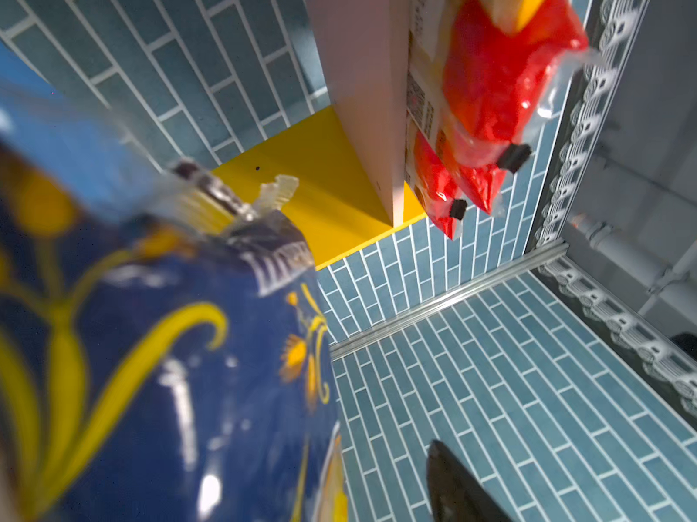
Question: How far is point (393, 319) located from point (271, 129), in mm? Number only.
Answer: 624

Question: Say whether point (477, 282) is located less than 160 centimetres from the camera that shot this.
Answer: yes

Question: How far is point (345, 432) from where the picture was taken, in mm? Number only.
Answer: 760

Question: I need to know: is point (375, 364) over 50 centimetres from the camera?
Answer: yes

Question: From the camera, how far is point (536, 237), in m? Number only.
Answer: 0.871

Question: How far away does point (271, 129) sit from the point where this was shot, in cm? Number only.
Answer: 46.1

